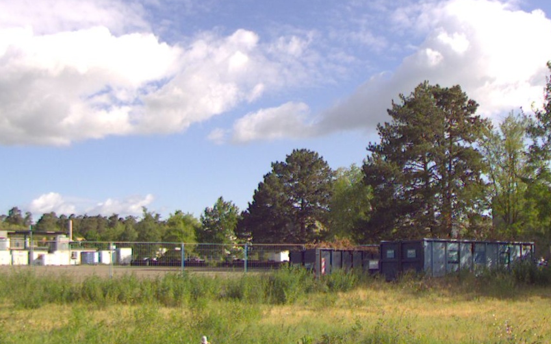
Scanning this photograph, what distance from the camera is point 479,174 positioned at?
69423mm

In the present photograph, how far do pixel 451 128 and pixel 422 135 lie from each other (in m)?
3.29

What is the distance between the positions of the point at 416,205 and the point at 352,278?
40.6m

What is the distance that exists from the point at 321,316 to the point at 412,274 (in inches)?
388

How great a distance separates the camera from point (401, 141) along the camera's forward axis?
6993 centimetres

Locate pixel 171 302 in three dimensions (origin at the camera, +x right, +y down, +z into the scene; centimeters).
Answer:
(-262, 316, 1599)

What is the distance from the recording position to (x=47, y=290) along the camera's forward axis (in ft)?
52.7

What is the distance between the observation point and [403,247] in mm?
24071

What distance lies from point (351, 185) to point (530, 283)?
56185 mm

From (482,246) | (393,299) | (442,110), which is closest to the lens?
(393,299)

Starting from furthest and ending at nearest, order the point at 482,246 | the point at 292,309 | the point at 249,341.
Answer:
the point at 482,246 → the point at 292,309 → the point at 249,341

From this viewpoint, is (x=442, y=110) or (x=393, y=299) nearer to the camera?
(x=393, y=299)

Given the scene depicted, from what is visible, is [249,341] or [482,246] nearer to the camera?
[249,341]

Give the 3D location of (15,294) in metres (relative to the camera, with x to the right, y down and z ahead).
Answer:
(-6.17, 2.82, 15.17)

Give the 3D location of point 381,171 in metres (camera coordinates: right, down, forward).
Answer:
(10.56, 0.00, 63.87)

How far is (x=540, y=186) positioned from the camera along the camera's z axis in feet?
86.0

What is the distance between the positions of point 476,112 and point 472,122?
1.84 metres

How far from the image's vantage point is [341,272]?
1973 cm

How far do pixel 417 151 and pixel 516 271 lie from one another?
44.7 metres

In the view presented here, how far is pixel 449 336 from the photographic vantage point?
968cm

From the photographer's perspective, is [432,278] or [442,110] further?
[442,110]

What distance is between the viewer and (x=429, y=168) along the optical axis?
63.0m

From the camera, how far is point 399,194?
64.6 m
